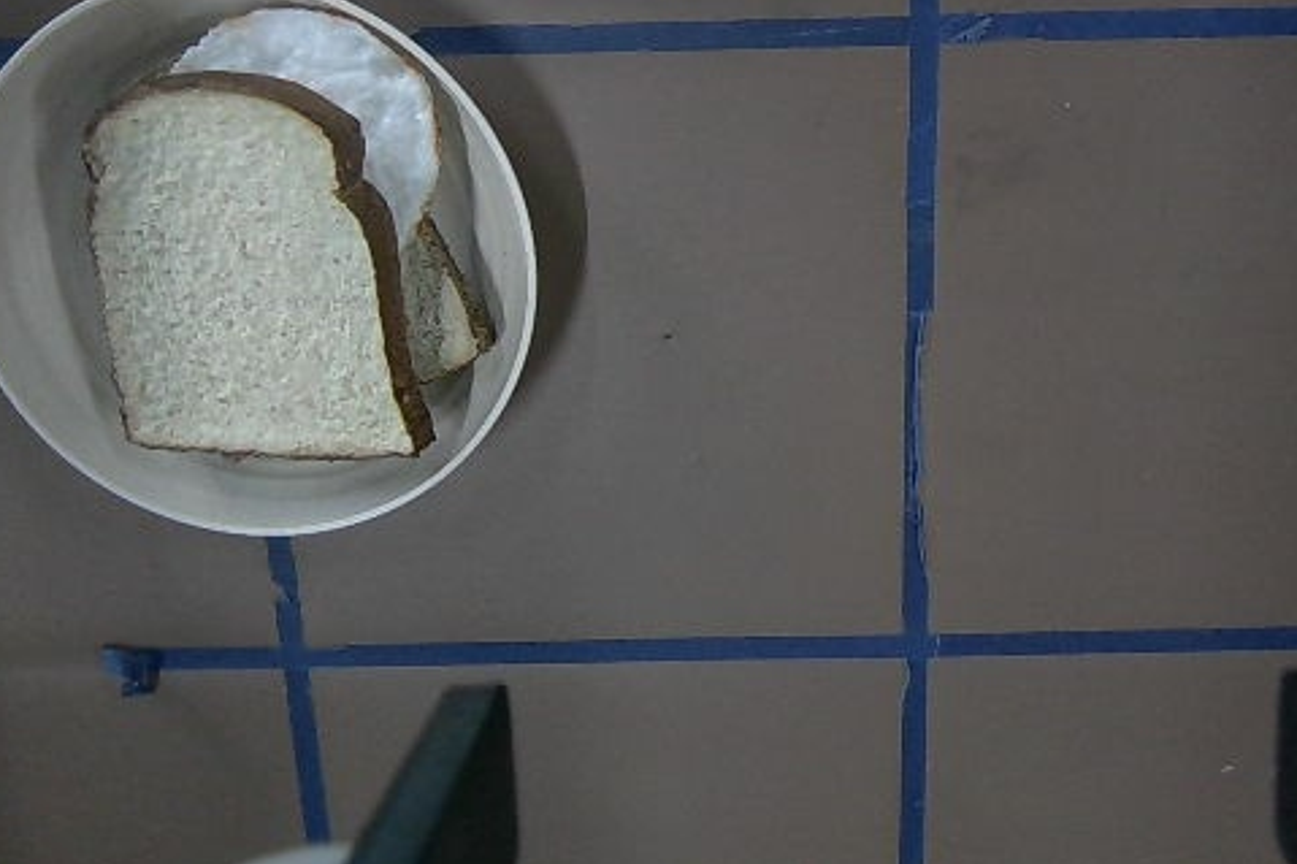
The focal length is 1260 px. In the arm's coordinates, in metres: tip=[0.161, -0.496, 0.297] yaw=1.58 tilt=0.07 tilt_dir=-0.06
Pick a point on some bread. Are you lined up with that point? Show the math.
Bread: pixel (242, 239)
Spot straight below the gripper: (831, 261)
Gap right in the picture ≈ -0.195 m
Gap up in the picture ≈ 0.018 m
Picture right, in the arm's axes = (cos(yaw), sin(yaw)) = (cos(1.58), sin(1.58)) = (-0.009, 1.000)
Picture up, in the arm's axes = (-sin(yaw), cos(yaw)) = (-1.000, -0.009)
Move = gap right · picture right + gap up · picture up = -0.195 · (-0.009, 1.000) + 0.018 · (-1.000, -0.009) = (-0.016, -0.195) m
Target = tip + move = (0.161, -0.496) + (-0.016, -0.195) = (0.145, -0.691) m
Distance to move = √((-0.016)² + (-0.195)²) = 0.196 m
Lined up (within 0.02 m)? 0.196 ≥ 0.02, so no
